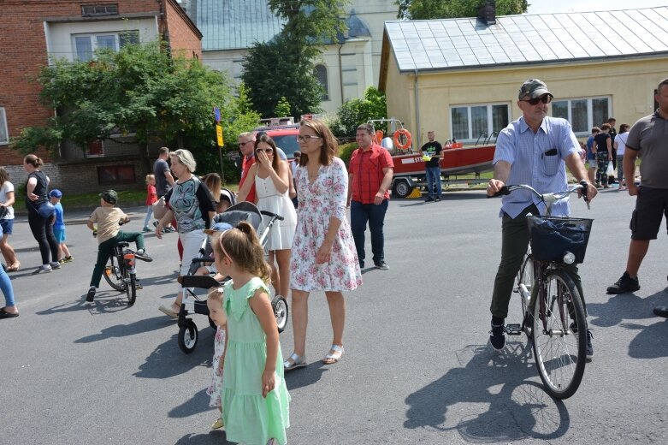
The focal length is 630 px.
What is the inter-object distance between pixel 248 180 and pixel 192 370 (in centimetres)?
219

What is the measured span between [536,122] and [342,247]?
179 centimetres

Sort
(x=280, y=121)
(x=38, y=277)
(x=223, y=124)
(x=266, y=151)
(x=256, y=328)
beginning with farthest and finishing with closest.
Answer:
(x=223, y=124) → (x=280, y=121) → (x=38, y=277) → (x=266, y=151) → (x=256, y=328)

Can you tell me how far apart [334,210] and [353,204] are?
427 cm

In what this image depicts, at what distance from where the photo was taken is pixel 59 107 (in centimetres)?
2631

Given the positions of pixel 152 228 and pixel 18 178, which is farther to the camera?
pixel 18 178

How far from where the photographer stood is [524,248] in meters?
4.92

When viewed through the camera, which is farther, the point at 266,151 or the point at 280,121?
the point at 280,121

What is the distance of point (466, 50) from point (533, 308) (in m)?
26.3

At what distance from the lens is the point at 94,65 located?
2719 cm

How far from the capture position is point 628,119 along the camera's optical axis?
28.2m

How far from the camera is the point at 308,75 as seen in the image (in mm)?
46094

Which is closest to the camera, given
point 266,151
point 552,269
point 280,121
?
point 552,269

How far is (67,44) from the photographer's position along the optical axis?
29422mm

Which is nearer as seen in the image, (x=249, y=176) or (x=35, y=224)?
(x=249, y=176)

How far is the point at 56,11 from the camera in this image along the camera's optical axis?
94.7 feet

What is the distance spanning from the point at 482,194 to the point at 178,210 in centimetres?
1434

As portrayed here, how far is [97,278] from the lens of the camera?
8.45 metres

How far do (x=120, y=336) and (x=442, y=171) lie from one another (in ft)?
49.4

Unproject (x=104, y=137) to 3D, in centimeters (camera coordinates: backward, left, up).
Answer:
(-2562, 926, 344)

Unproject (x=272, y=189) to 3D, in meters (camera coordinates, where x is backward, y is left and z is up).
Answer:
(-6.77, 0.66, 0.35)

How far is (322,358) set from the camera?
5.46m

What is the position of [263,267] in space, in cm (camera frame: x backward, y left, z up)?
(-376, 42, -27)
